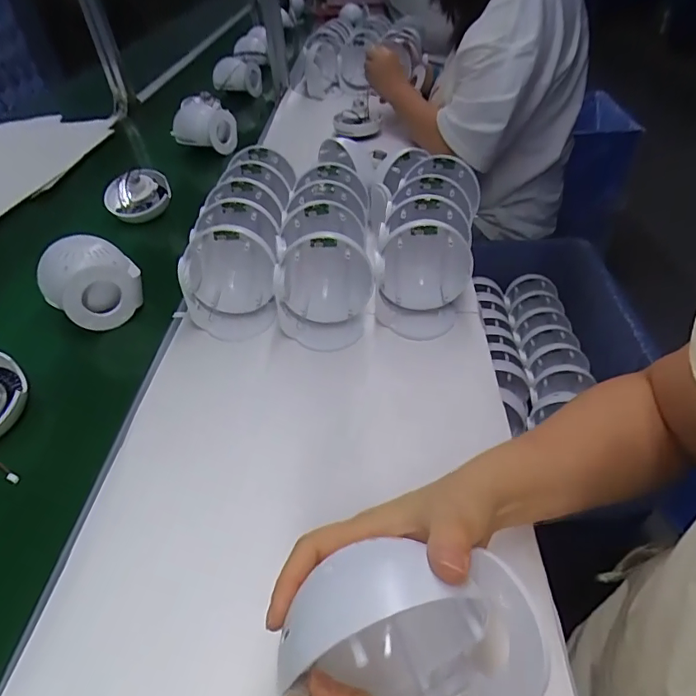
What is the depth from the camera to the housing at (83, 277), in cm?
61.8
